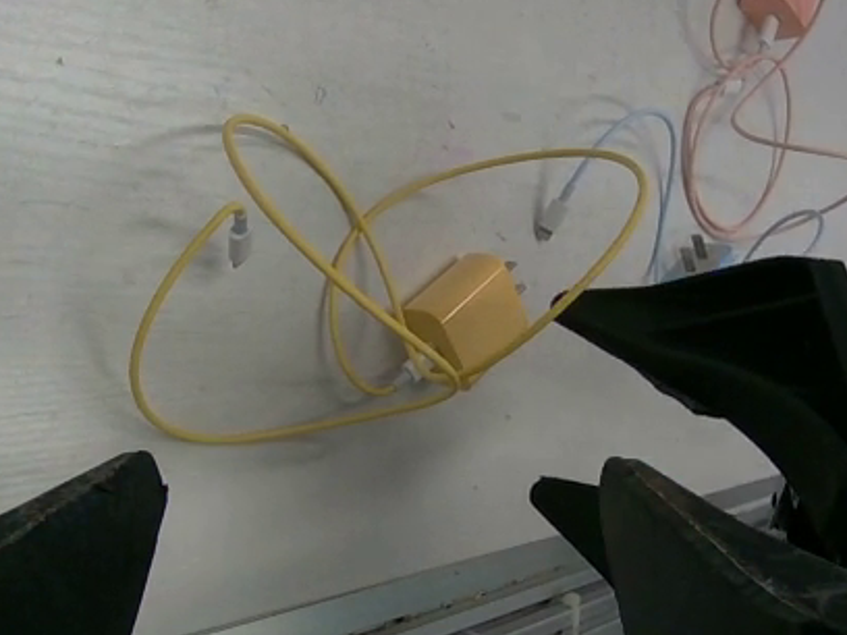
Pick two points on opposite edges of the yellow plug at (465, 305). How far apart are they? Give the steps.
Physical size ~ 4.0 cm
Opposite edges: (440, 276), (501, 347)
Size in the image = sqrt((501 - 440)**2 + (347 - 276)**2) = 94 px
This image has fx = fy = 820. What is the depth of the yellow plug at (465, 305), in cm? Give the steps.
Distance = focal length * physical size / size in the image = 820 * 4.0 / 94 = 34.9 cm
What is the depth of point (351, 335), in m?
0.33
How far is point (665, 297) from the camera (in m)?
0.26
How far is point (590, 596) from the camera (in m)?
0.48
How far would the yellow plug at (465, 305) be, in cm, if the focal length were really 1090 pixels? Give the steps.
Distance = focal length * physical size / size in the image = 1090 * 4.0 / 94 = 46.4 cm
